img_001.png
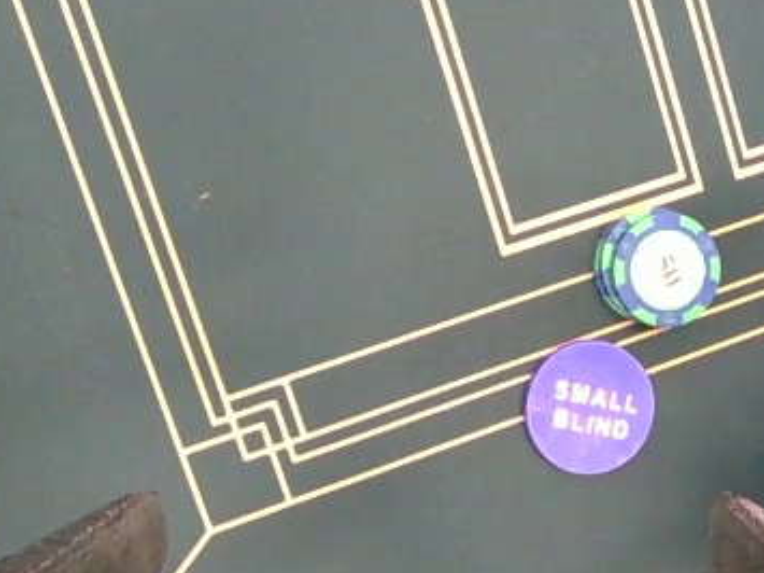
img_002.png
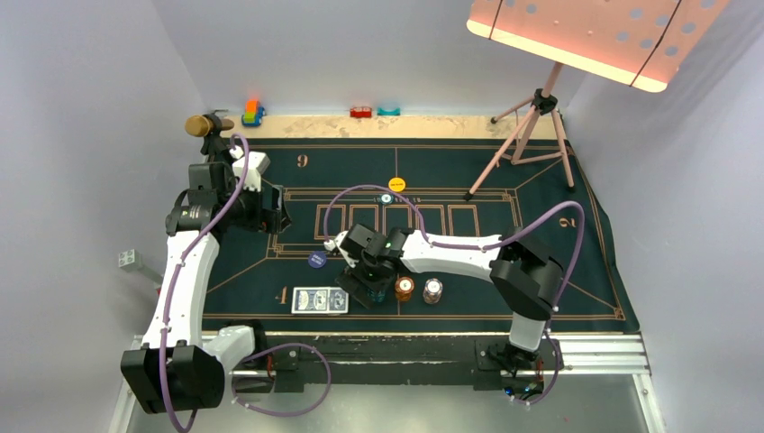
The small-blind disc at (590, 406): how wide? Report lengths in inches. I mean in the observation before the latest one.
About 1.9 inches.

